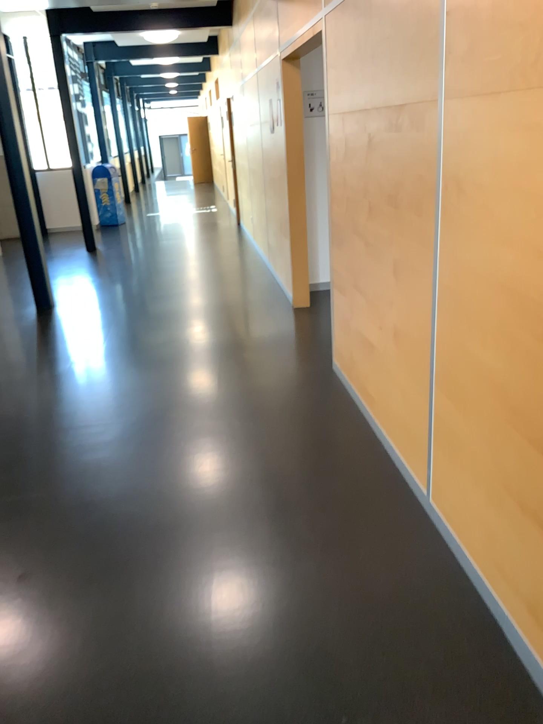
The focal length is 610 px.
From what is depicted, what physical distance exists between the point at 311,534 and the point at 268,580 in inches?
12.1

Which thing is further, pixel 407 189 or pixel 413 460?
pixel 413 460

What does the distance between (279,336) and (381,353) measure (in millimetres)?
2056

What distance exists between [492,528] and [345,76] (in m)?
2.15

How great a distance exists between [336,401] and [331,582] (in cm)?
159

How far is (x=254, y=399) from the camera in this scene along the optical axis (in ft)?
12.3

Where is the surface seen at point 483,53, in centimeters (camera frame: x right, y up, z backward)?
(56, 79, -159)

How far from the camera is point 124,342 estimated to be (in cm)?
488

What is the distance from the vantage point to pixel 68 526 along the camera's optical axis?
2.59 metres

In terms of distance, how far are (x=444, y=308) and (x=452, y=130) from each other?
574 mm

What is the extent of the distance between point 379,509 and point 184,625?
37.9 inches

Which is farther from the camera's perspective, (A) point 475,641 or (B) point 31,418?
(B) point 31,418

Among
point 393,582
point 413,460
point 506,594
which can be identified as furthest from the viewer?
point 413,460

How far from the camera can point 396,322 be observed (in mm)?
2602

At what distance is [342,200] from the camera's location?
310cm

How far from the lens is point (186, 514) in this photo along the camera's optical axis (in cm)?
262

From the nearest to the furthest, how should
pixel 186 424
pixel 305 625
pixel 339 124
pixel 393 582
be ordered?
pixel 305 625, pixel 393 582, pixel 339 124, pixel 186 424

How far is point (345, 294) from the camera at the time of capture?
10.7 feet

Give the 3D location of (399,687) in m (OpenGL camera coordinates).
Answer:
(0.37, -0.96, -1.74)

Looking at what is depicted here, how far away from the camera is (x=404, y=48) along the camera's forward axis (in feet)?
6.97

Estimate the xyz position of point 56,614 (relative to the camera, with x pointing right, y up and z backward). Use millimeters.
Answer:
(-741, -900, -2102)

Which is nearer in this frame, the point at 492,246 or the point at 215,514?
the point at 492,246

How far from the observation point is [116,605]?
212 centimetres
